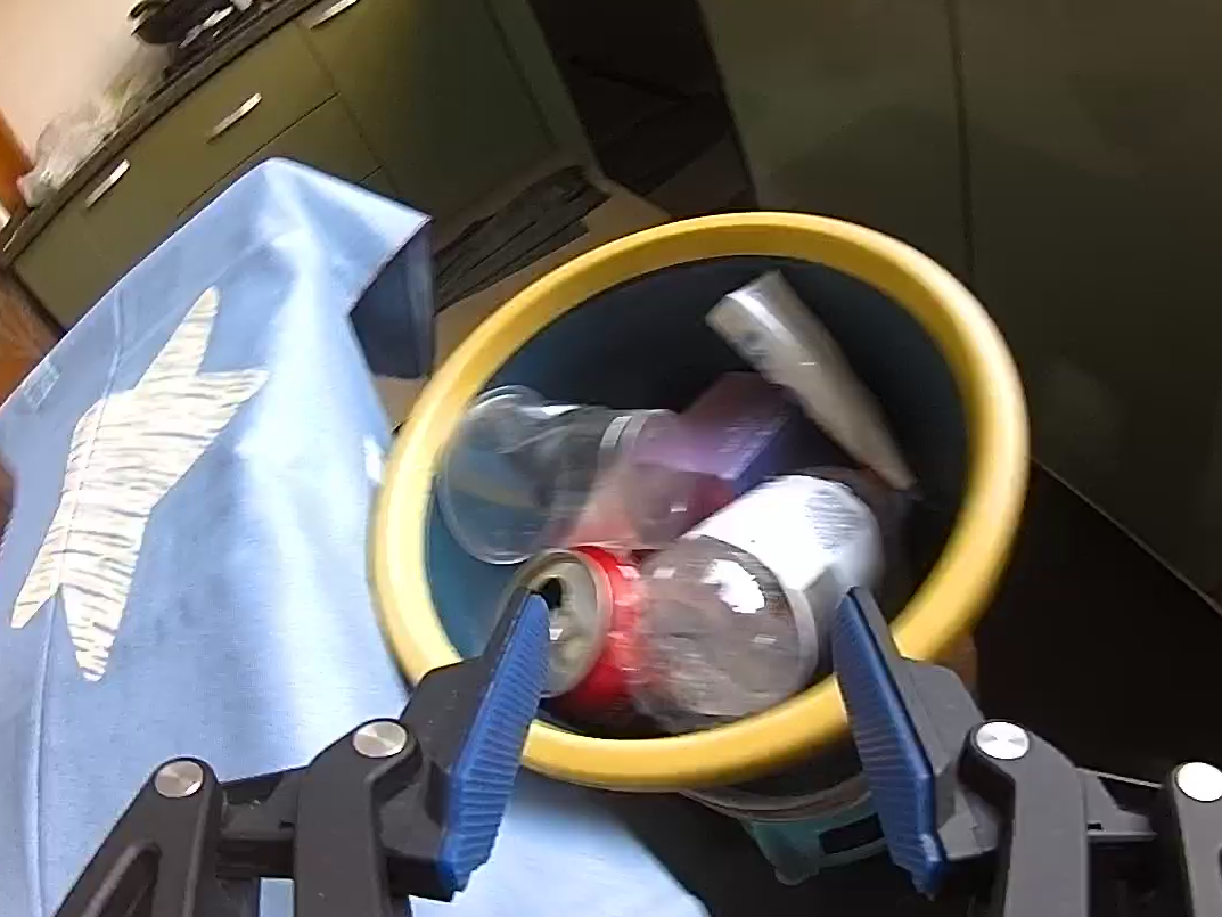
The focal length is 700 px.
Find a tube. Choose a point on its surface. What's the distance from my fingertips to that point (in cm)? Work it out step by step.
Where the fingertips would meet: at (694, 626), depth ≈ 12.9 cm
Tube: at (800, 359), depth ≈ 29.1 cm
Forward = object depth - fingertip depth = 29.1 - 12.9 = 16.2 cm
Right of the fingertips ≈ 4.6 cm
Down from the fingertips ≈ -6.7 cm
Total distance = √(forward² + right² + down²) = √(16.2² + 4.6² + (-6.7)²) = 18.1 cm
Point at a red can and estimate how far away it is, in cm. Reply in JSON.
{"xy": [600, 600], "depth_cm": 23.5}
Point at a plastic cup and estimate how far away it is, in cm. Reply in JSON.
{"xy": [515, 473], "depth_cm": 27.1}
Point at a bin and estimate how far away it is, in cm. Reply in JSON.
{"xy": [993, 416], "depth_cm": 19.9}
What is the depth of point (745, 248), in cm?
29.9
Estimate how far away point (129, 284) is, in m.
0.371
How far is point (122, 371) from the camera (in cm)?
32.8
